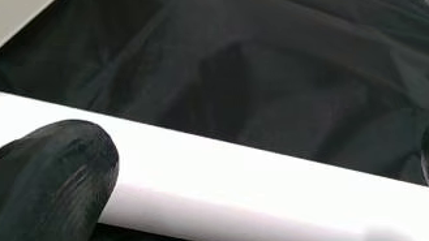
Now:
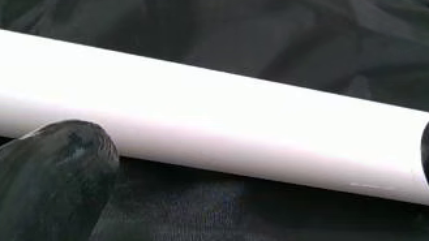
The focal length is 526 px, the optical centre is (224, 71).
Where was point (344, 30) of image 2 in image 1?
[396, 108]
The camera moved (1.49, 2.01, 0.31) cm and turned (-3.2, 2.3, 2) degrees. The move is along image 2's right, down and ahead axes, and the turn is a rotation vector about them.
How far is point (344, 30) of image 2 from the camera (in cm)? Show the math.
Same point in image 1: (396, 108)
Lens distortion: small
With the camera's turn undone = (396, 108) rotated by (3.2, -2.3, -2) degrees = (373, 73)
Disparity in y = 73 - 30 = 43 px
Pixels from centre = 73 - 71 = 2 px
Depth = (focal length * move down - pixels from centre * move ahead) / disparity = (526 * 2.01 - 2 * 0.31) / 43 = (1057.26 - 0.62) / 43 = 1056.64 / 43 = 24.6 cm
